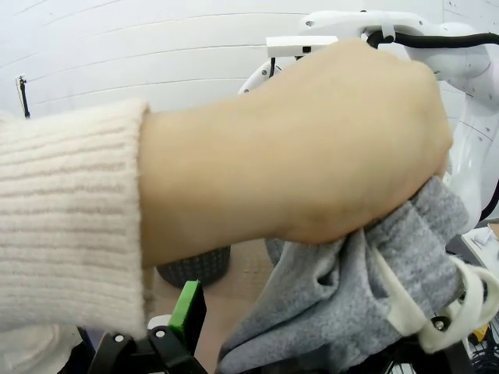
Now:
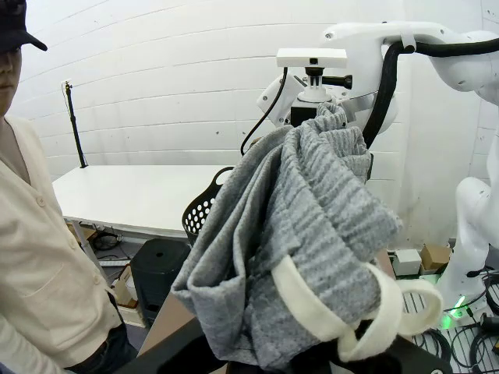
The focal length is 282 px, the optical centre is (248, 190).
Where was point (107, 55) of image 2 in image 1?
[61, 48]
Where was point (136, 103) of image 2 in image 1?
[90, 96]
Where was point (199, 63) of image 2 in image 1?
[152, 53]
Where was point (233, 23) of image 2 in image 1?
[188, 13]
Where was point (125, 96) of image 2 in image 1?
[78, 89]
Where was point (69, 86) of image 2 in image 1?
[23, 81]
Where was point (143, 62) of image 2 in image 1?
[97, 54]
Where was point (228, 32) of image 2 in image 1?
[183, 21]
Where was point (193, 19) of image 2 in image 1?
[148, 9]
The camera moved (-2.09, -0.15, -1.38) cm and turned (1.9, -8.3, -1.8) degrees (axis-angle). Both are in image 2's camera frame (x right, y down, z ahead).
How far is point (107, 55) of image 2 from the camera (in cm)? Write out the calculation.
Same point in image 1: (61, 48)
Lens distortion: too large to triangulate
Estimated depth ≈ 157.5 cm
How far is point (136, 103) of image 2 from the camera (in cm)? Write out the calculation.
Same point in image 1: (90, 96)
Lens distortion: too large to triangulate
Estimated depth ≈ 169.5 cm
